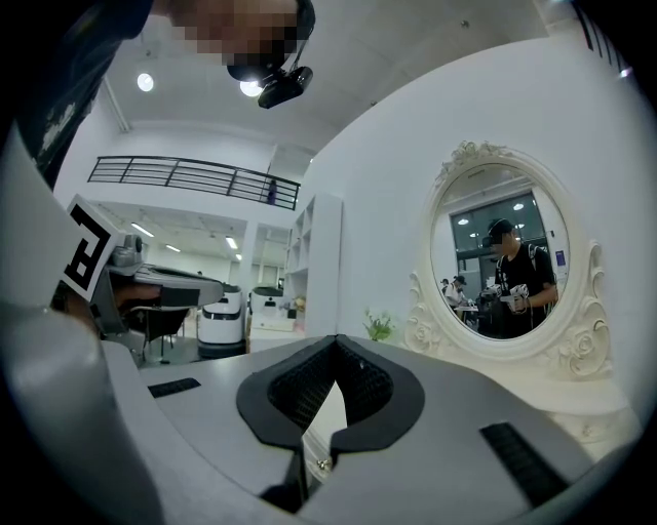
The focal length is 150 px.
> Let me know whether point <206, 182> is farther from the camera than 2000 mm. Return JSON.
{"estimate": true}
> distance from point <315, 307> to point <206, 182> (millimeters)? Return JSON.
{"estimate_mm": 3631}
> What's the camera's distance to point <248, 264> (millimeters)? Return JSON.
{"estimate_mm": 2683}
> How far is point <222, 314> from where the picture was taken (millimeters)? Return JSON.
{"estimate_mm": 1712}
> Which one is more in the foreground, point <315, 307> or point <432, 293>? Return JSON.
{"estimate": "point <432, 293>"}
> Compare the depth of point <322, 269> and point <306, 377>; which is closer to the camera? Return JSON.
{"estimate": "point <306, 377>"}
